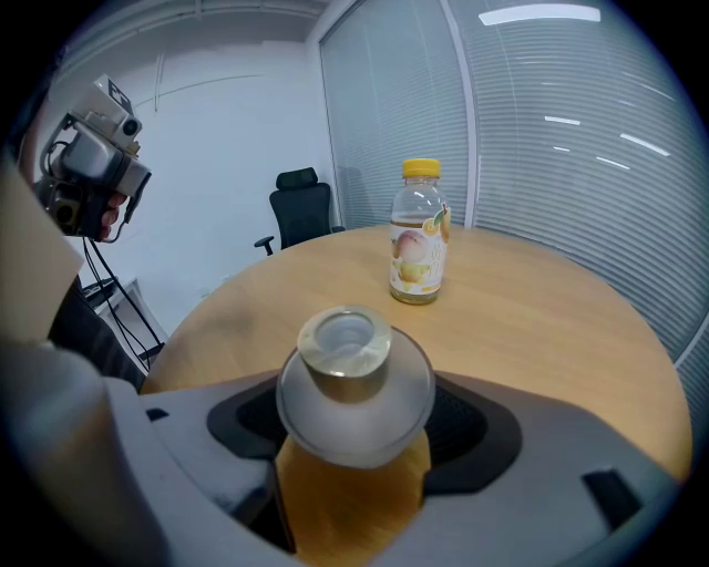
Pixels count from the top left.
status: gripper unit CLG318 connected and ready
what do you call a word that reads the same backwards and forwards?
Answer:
a palindrome
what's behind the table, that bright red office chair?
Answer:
the chair is black, not red
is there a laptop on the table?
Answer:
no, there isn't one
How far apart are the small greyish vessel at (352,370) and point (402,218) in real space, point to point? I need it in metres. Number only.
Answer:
0.160
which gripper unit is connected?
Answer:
the connected gripper unit is CLG318.
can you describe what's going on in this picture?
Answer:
a gripper holds a greyish round object over a wooden table in an office-like room, with a bottle standing further back and someone holding a device on the left.
